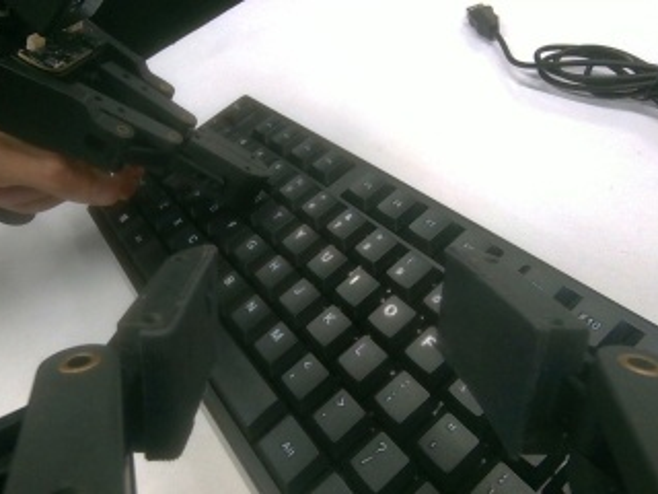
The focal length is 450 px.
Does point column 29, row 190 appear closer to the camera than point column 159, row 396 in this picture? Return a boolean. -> False
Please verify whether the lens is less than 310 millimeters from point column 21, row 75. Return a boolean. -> True
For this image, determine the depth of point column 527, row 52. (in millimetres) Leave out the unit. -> 290
